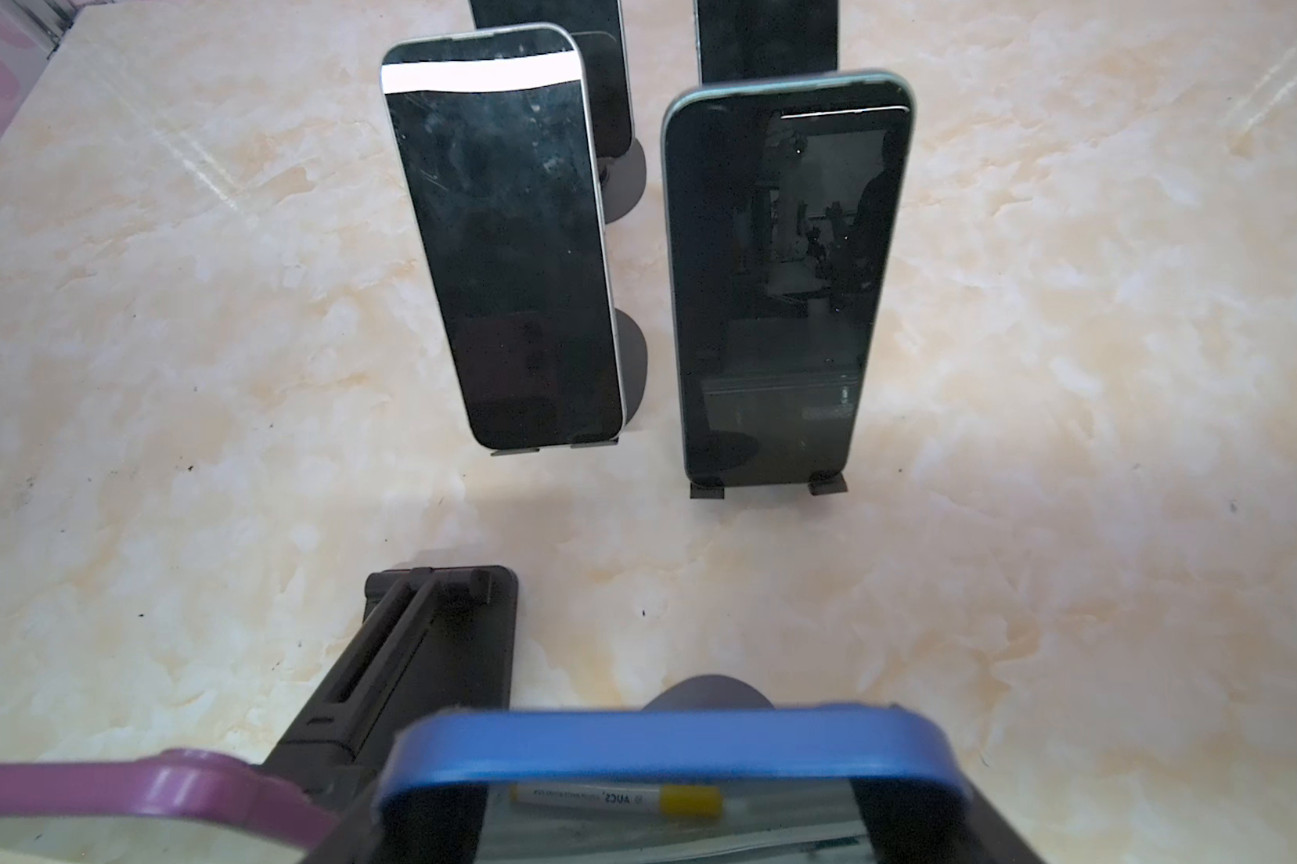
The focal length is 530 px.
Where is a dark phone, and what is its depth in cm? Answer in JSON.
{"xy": [766, 12], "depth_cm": 25.8}
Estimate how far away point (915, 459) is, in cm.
25.5
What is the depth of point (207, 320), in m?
0.327
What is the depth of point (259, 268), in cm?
33.9
